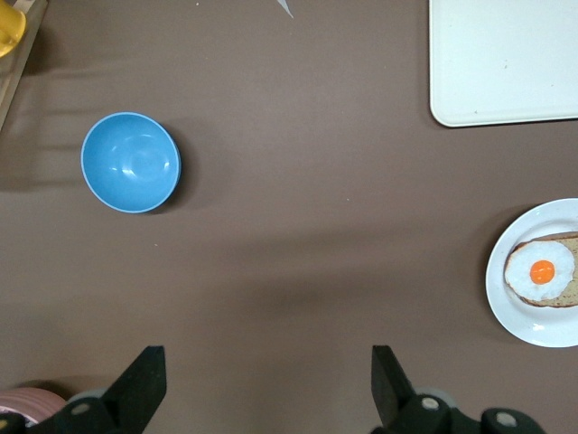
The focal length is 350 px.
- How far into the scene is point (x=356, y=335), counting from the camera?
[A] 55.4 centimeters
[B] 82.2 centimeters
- [A]
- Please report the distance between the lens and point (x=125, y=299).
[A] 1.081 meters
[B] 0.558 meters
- [B]
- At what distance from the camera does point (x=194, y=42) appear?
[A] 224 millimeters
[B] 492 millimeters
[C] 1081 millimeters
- [B]
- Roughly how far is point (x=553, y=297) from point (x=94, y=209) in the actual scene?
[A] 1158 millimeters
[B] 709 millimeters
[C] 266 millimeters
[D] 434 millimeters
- [B]
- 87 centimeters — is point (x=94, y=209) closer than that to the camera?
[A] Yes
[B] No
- [A]
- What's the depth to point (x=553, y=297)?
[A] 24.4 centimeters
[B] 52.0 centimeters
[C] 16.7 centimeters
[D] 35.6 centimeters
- [B]
